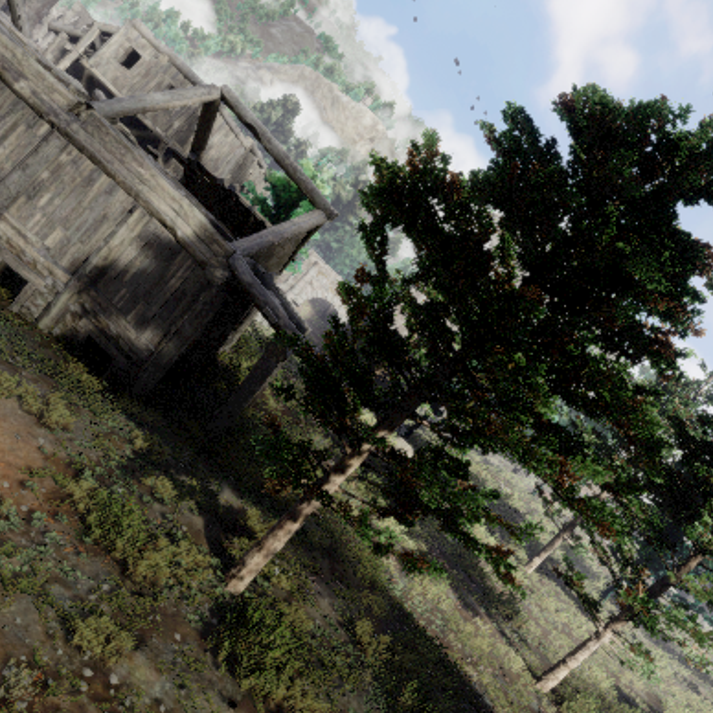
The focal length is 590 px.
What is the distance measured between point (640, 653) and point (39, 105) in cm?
1895

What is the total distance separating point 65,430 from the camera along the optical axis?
10.1 m

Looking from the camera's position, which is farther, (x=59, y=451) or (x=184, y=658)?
(x=59, y=451)

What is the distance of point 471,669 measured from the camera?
1317 centimetres

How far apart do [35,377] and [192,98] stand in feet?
32.5

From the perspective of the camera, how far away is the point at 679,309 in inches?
300

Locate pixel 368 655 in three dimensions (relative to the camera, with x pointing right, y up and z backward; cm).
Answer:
(24, -558, -1063)

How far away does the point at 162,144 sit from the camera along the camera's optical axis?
28.6m

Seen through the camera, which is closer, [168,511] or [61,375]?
[168,511]

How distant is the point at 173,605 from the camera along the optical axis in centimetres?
845

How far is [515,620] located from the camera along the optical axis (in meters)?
18.1

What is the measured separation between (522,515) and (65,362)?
28.9m

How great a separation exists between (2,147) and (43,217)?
1.68 metres

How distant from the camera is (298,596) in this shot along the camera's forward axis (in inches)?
423

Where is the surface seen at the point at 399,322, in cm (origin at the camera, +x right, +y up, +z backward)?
(329, 239, -4366)

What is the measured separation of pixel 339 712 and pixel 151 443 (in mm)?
6095

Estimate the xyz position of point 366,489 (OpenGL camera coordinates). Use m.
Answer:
(0.37, -4.39, -18.96)

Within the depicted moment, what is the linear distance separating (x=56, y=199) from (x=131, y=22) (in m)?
19.1

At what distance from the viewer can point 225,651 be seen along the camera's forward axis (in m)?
7.92

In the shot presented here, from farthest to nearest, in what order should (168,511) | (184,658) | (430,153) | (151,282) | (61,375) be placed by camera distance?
(151,282) → (61,375) → (168,511) → (430,153) → (184,658)

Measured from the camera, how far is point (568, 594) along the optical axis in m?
26.3

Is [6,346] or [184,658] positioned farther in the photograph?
[6,346]

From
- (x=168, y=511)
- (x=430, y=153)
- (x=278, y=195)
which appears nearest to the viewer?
(x=430, y=153)
